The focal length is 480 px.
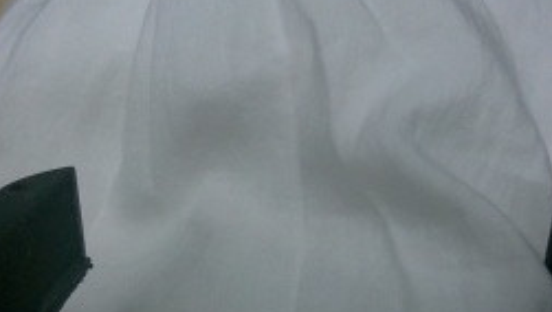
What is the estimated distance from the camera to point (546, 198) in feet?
0.355

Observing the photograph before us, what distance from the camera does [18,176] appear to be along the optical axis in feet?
0.433

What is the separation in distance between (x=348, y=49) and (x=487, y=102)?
3.4 cm

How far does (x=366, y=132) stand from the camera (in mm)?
106

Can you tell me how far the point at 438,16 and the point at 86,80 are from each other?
99mm

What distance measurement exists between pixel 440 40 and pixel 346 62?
0.076ft

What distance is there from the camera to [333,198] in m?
0.110

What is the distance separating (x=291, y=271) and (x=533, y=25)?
100 millimetres

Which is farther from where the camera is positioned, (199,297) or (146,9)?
(146,9)

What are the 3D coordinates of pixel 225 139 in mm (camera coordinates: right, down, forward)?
(-13, -4, 122)

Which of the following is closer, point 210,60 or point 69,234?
point 69,234

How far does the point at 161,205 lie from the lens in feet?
0.396

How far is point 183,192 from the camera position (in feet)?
0.399

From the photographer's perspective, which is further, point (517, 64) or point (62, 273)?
point (517, 64)

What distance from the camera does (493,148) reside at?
10.8cm

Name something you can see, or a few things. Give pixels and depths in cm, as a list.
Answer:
- rounded cloth mound [300, 159]: 11.5 cm

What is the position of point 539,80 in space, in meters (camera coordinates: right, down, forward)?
(0.072, -0.021, 0.130)

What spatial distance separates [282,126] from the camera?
0.117m
